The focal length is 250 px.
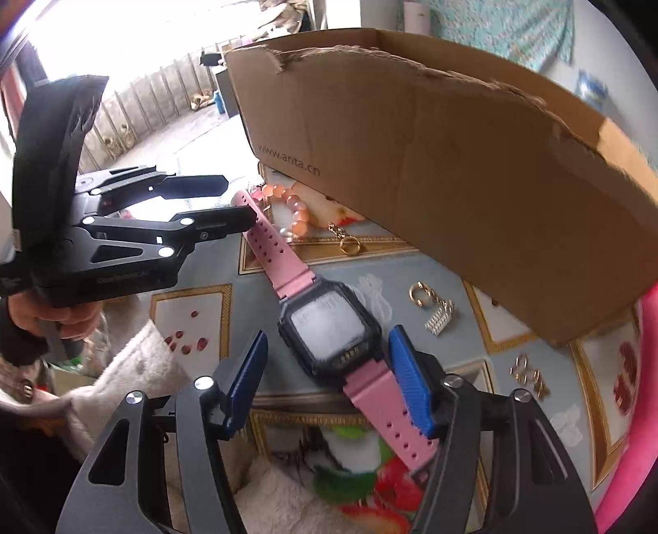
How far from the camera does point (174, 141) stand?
4.454 feet

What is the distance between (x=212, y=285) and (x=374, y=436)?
119 millimetres

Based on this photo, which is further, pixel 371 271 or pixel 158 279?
pixel 371 271

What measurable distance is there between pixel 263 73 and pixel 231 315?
0.15m

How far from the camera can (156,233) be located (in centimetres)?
9.3

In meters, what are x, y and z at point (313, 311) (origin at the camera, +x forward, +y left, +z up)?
(0.105, 0.005, -0.017)

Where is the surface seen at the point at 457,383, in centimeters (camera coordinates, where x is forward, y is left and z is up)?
(6.9, -4.3, -3.7)

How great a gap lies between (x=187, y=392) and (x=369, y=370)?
0.223 ft

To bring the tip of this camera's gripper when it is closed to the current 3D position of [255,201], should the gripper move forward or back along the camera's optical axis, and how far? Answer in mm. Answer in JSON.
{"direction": "forward", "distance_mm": 47}

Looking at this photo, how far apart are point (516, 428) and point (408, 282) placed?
96 mm

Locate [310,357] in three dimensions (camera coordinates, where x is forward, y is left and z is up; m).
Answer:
(0.095, 0.006, -0.033)

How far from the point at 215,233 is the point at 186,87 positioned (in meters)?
2.56

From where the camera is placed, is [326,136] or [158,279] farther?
[326,136]

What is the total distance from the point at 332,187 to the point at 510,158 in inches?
4.41

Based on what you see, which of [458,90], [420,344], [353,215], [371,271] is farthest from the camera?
[353,215]

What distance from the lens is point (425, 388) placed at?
0.226 feet

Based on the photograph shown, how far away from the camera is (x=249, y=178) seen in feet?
0.64

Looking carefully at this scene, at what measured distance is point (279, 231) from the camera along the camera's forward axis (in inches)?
6.22

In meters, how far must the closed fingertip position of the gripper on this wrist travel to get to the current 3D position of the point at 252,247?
0.07

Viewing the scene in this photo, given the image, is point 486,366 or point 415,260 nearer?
point 486,366

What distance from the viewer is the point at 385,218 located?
0.479 ft

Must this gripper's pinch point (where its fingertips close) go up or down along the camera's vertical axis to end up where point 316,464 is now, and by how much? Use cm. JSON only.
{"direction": "down", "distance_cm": 4.8}

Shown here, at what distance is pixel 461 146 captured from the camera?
0.08 metres

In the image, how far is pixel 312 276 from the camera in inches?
4.94

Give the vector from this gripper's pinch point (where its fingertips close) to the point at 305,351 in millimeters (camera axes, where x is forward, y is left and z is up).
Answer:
(-33, 9, 5)

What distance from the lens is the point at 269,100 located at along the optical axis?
0.449ft

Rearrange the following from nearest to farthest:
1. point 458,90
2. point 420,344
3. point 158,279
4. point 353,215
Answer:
point 458,90 → point 158,279 → point 420,344 → point 353,215
